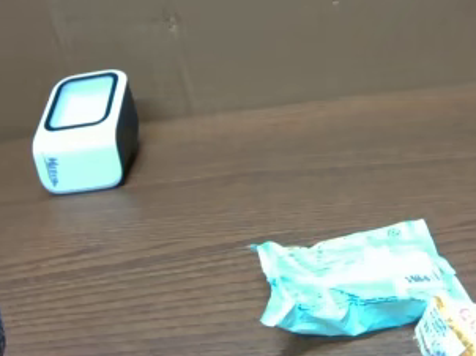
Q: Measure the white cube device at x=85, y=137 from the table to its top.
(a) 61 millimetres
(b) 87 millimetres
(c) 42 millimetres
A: b
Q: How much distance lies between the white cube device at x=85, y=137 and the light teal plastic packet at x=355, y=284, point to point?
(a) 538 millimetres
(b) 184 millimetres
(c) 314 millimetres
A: c
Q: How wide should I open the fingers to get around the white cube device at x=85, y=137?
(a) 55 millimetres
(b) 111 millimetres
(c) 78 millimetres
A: b
